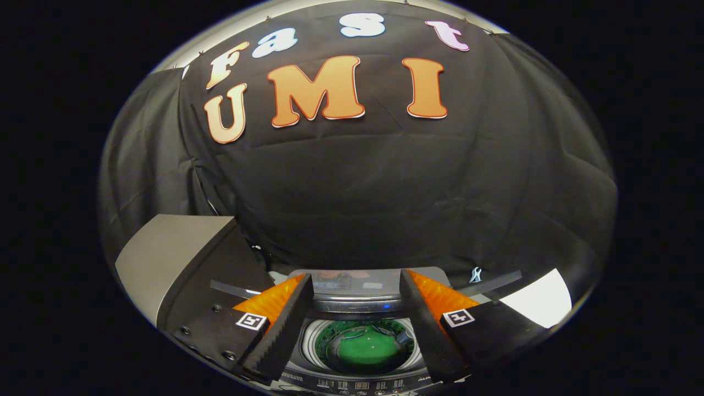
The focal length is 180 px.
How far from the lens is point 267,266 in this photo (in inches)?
51.33

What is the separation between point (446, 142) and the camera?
2.049 ft

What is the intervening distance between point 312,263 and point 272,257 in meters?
0.402

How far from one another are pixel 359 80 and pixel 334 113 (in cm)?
18.4

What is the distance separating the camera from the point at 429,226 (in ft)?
2.758

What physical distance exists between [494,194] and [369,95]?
767 millimetres

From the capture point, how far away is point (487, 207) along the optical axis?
744 millimetres

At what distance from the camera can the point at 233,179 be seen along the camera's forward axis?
0.849 m

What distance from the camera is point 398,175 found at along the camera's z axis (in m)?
0.711

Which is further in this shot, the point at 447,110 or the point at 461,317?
the point at 447,110

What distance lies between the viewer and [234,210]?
3.399 feet

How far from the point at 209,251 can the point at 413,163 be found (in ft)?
2.343

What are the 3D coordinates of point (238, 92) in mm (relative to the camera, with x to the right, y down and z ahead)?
(-561, -618, 538)

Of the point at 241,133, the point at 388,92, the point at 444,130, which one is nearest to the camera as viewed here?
the point at 388,92

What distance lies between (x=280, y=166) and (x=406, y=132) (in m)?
0.560

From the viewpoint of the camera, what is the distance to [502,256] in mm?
839

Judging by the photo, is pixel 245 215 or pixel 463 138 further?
pixel 245 215

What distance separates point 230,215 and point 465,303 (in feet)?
4.380

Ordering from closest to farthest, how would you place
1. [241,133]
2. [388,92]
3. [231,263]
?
[231,263] → [388,92] → [241,133]

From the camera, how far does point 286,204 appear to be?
2.868 ft

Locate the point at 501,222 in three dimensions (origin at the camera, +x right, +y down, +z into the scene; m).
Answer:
(0.805, 0.107, 0.760)

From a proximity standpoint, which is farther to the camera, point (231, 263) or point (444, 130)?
point (444, 130)

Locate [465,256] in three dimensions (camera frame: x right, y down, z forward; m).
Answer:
(0.672, 0.356, 0.926)
